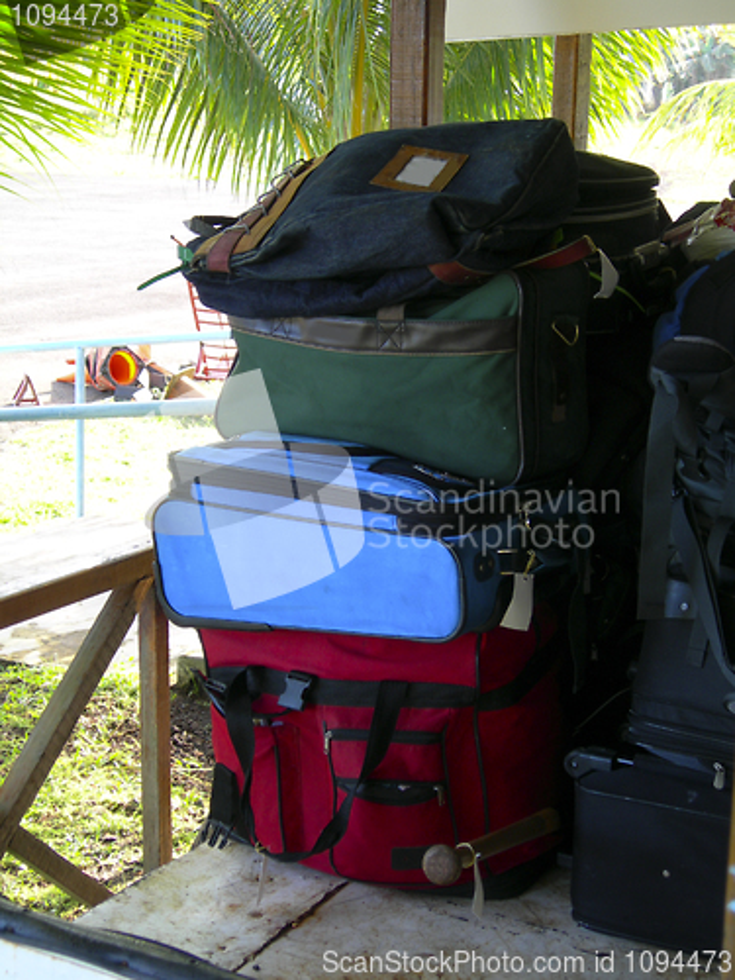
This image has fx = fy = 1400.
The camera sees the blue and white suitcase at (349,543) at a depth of 6.4 feet.
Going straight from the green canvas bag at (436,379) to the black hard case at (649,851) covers 2.3 feet.
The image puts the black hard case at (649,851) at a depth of 6.1 feet.
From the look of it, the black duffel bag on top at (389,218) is 6.3 feet from the camera.
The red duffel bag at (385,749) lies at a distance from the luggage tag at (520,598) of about 0.9 feet.
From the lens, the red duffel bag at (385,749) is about 6.4 feet away.
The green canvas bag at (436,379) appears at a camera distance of 6.4 feet.
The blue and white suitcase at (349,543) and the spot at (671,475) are 1.5 feet apart.
